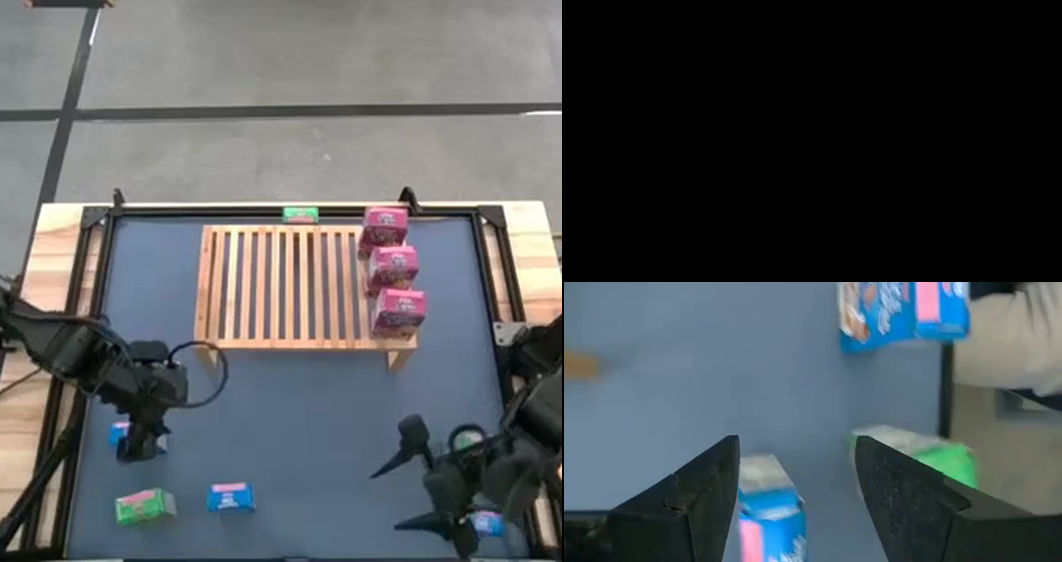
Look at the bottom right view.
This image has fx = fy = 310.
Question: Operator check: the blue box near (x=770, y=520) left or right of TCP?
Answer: left

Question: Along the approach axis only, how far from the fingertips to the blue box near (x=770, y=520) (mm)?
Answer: roughly 36 millimetres

